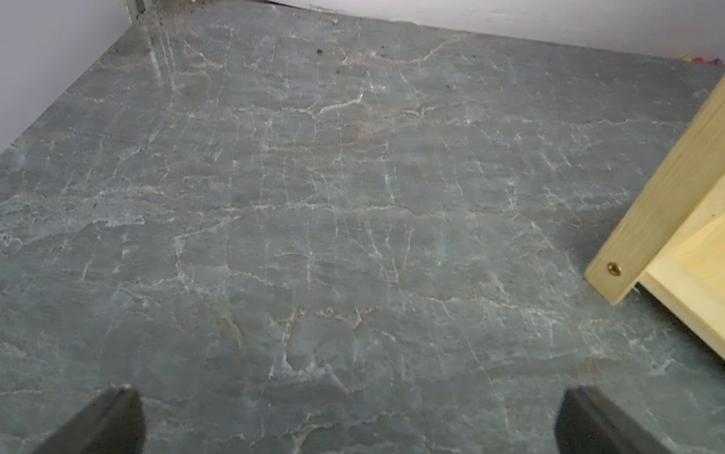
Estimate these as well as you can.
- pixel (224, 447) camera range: 18.6 centimetres
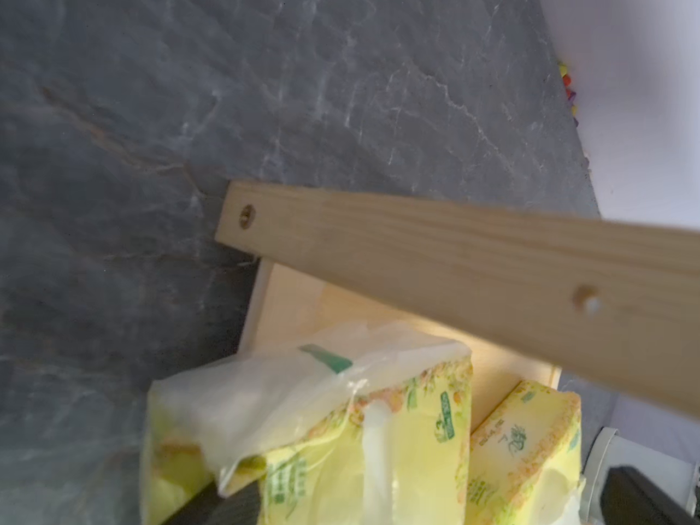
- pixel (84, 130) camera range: 10.8 centimetres
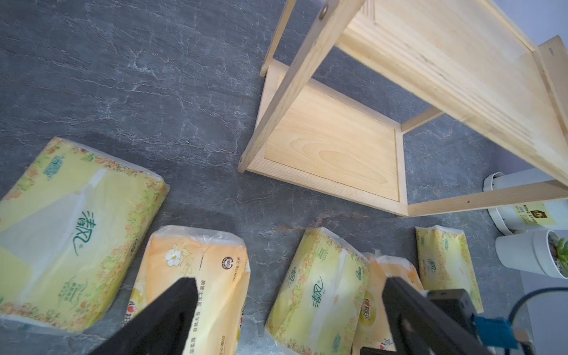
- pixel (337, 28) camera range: 8.8 centimetres
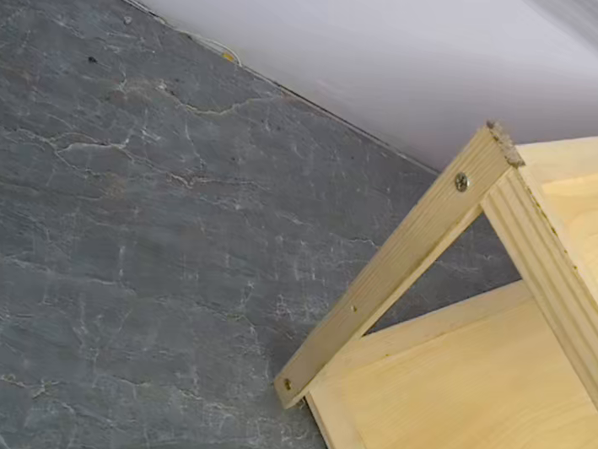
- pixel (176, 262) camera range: 39.1 centimetres
